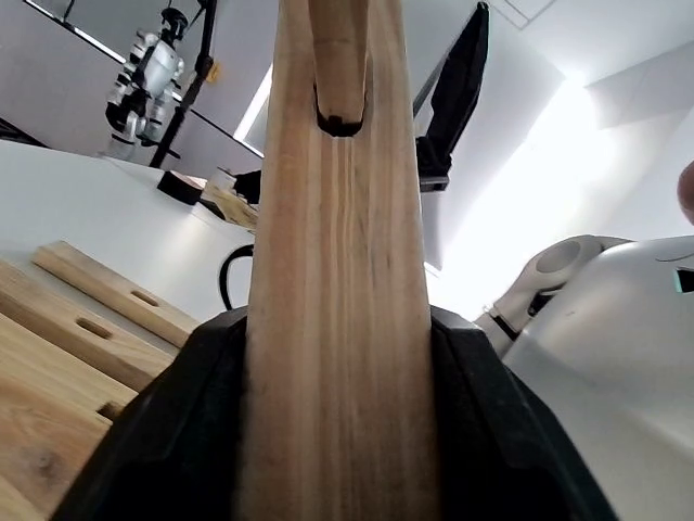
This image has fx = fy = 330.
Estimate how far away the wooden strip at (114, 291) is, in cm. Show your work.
True size ≈ 3.6 cm
Endpoints: (106, 305), (123, 277)
Size in pixels = sqrt((123 - 106)^2 + (305 - 277)^2) = 33 px
Depth = focal length * true size / size in pixels = 330 * 3.6 / 33 = 36.0 cm
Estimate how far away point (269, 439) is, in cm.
6.6
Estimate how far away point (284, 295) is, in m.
0.076
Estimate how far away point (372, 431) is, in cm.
6.7
